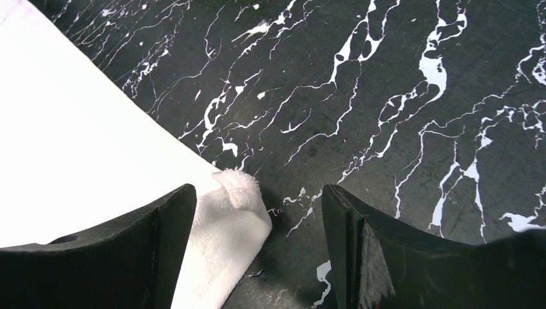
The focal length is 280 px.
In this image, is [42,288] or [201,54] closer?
[42,288]

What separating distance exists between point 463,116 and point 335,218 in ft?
0.379

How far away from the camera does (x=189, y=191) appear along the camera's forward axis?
139 mm

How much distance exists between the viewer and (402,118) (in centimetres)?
18.2

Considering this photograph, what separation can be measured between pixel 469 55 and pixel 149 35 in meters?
0.281

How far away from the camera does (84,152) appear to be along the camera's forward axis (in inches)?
10.44

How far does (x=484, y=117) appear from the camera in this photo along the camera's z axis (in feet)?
0.549

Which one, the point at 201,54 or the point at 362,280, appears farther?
the point at 201,54

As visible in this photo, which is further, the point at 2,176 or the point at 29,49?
the point at 29,49

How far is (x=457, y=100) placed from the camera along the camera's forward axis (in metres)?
0.175

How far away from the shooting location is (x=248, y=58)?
0.235 metres

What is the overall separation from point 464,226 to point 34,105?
41.8 cm

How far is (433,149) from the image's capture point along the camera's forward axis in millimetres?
171

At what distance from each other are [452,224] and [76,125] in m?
0.331

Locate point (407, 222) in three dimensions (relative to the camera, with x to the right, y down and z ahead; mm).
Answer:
(80, 39, 165)

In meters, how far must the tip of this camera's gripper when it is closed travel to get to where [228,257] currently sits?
0.069

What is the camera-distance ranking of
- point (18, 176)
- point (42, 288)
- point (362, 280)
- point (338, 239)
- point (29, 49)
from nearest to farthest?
point (42, 288), point (362, 280), point (338, 239), point (18, 176), point (29, 49)

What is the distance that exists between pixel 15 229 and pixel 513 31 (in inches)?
17.21

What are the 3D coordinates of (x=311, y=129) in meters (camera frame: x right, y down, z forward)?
(0.027, -0.020, 0.200)

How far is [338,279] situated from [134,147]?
0.207 meters

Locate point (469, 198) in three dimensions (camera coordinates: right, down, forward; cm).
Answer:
(11.2, 2.4, 15.8)

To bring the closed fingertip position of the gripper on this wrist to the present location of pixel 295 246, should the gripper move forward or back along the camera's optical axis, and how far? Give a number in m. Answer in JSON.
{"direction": "forward", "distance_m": 0.032}

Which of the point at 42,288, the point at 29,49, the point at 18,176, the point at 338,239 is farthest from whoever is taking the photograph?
the point at 29,49

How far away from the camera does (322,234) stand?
0.584ft

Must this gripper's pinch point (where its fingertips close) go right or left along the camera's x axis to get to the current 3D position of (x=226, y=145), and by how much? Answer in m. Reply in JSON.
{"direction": "left", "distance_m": 0.028}

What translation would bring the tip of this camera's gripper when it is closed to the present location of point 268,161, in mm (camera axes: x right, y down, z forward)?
(4, -14, 55)

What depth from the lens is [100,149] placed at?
0.850 ft
